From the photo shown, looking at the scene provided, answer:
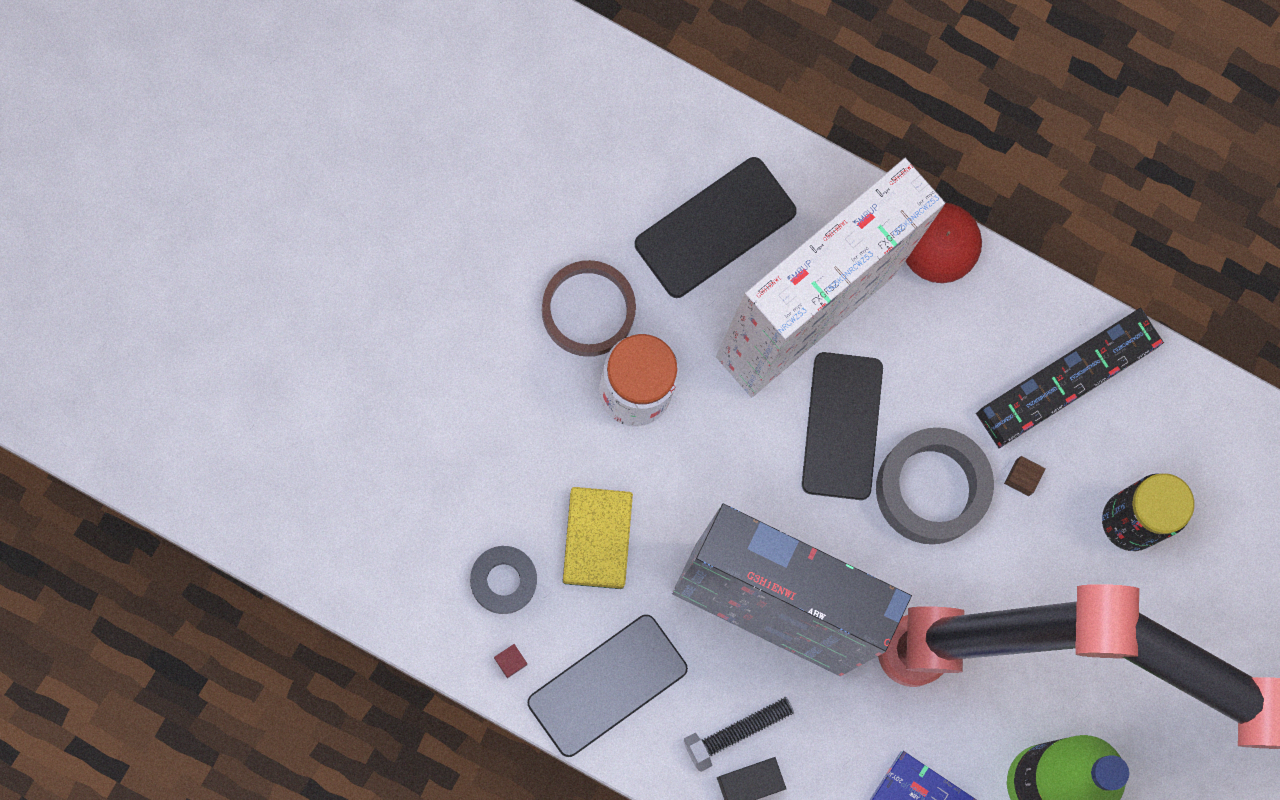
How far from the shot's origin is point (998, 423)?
281.7 centimetres

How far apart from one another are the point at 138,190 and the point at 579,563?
0.573m

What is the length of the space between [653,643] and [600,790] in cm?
64.9

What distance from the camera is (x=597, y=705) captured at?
2.781 metres

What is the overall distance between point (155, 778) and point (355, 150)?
90.4 cm

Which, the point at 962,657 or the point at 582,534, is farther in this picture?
the point at 582,534

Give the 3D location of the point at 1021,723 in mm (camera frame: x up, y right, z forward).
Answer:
(-315, 372, 2809)

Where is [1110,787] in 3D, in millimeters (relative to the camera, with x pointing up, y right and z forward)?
(-336, 408, 2502)

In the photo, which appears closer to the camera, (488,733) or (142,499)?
(142,499)

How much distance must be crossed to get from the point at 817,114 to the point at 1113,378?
79.5 cm

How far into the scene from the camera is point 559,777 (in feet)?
11.155

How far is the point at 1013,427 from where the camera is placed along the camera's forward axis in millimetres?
2817

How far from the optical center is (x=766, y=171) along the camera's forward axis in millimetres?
2876

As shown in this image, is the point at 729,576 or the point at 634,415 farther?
the point at 634,415

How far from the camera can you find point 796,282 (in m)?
2.538

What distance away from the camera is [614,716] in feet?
9.122

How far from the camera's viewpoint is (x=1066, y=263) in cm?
353.4
